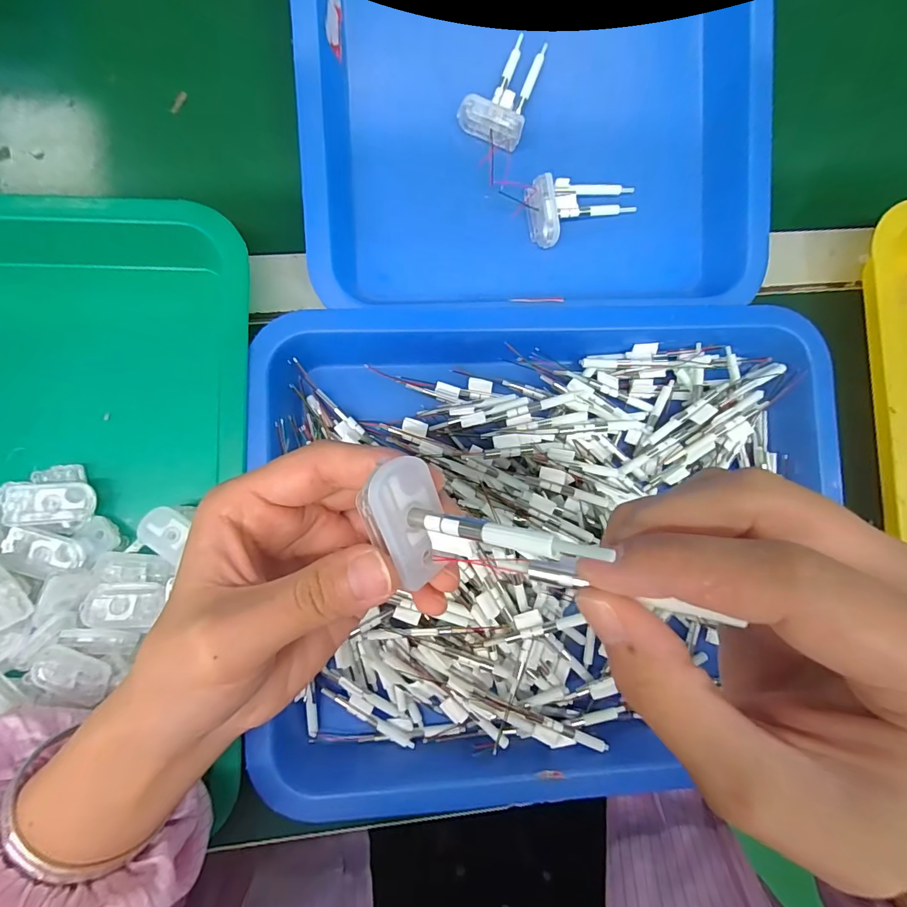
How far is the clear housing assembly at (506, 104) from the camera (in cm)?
26.0
